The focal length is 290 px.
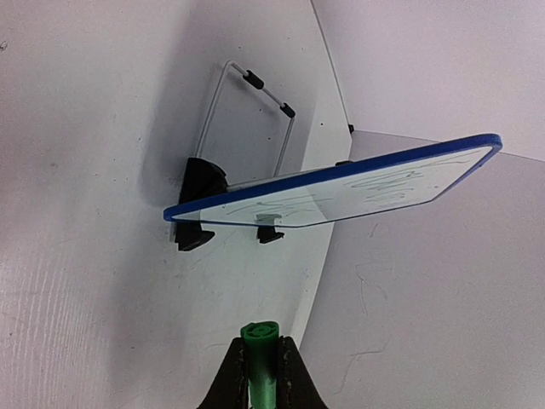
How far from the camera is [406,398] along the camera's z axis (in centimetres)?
58.2

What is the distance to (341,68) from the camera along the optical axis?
25.02 inches

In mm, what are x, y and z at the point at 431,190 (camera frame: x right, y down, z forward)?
(146, -8, 227)

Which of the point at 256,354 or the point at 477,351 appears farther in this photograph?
the point at 477,351

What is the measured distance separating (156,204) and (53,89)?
0.372ft

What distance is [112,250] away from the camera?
176 mm

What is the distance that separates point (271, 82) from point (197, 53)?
13.8 centimetres

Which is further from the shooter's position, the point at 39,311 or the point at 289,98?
the point at 289,98

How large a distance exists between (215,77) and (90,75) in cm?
12.4

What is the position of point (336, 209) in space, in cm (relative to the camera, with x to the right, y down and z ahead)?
(6.5, 0.9, 25.9)

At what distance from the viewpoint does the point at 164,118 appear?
0.200 m

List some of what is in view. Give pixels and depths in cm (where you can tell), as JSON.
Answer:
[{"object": "wire stand", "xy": [247, 119]}, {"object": "board", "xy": [358, 192]}, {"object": "green cap", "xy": [260, 341], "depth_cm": 8.3}]

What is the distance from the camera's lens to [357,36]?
0.522 m

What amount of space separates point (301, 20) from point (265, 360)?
44.9 cm

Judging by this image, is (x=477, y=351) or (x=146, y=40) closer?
(x=146, y=40)

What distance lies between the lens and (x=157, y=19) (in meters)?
0.171

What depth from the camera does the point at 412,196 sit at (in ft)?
0.788

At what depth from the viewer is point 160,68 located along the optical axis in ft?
0.609
